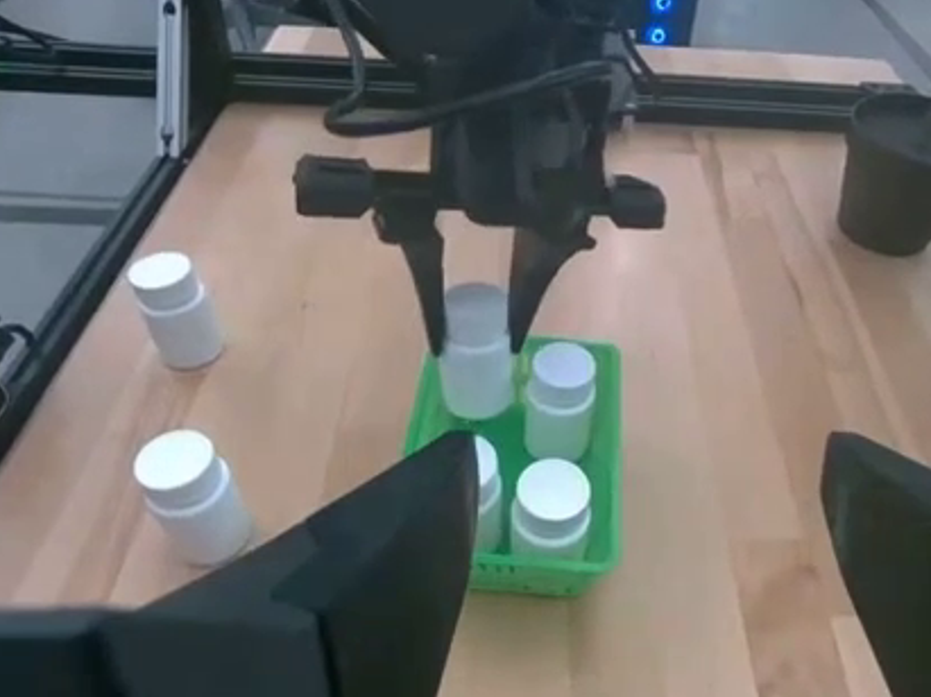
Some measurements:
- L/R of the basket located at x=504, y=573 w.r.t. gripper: left
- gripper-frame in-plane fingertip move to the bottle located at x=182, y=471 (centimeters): 20.0 to the left, 12.0 down
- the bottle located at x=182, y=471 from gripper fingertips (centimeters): 31.5
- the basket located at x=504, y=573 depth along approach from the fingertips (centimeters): 20.7
